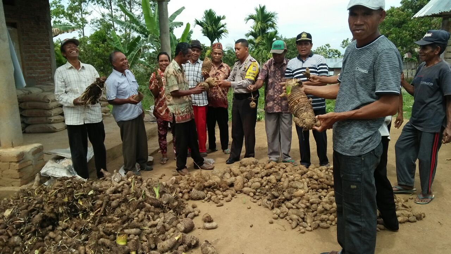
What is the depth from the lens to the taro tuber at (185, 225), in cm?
340.8
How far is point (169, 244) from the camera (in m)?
3.017
